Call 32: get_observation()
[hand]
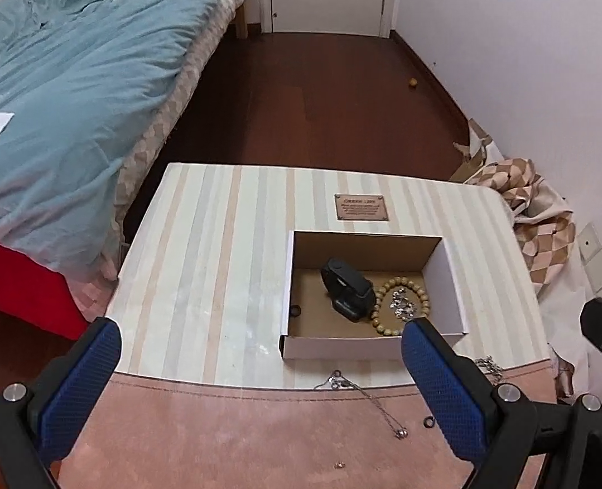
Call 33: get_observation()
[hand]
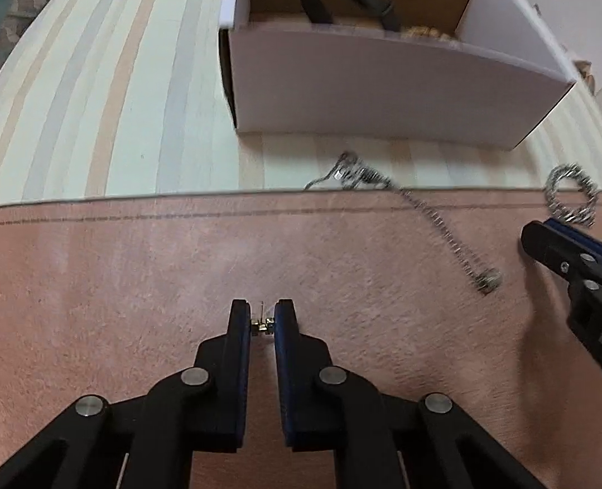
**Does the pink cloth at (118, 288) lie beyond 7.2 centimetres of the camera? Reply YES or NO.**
YES

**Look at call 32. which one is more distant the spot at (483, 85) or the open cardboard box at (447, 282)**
The spot at (483, 85)

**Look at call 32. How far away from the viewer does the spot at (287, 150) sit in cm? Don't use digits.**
One hundred twenty-six centimetres

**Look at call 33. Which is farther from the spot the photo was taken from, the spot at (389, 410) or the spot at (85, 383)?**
The spot at (85, 383)

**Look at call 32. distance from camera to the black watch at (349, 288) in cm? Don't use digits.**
Thirty-five centimetres

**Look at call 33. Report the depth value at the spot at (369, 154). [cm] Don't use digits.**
Eighteen centimetres

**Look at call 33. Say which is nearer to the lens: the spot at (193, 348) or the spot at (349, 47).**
The spot at (349, 47)

